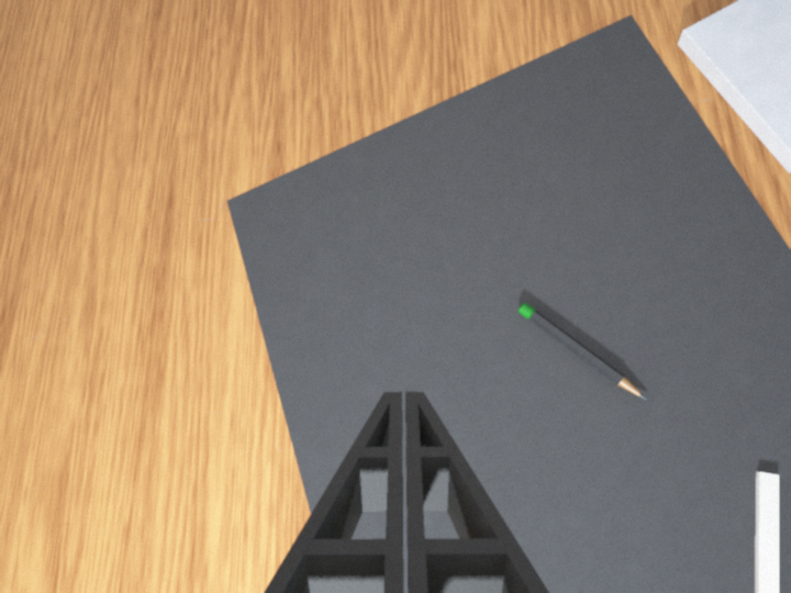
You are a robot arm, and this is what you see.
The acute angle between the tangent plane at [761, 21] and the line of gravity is 90°.
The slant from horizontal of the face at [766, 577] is 0°.
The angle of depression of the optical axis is 69°.
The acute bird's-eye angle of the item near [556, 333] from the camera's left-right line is 42°.
